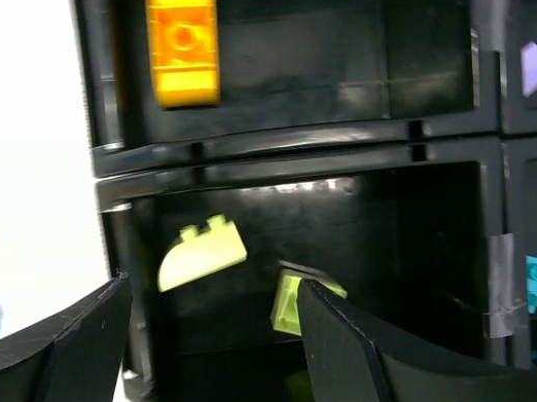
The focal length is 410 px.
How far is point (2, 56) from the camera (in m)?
0.230
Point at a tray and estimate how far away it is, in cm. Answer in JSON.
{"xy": [247, 150], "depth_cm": 16.0}
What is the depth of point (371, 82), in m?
0.233
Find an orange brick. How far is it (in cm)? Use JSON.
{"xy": [183, 42], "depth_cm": 20.8}
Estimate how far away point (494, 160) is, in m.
0.162
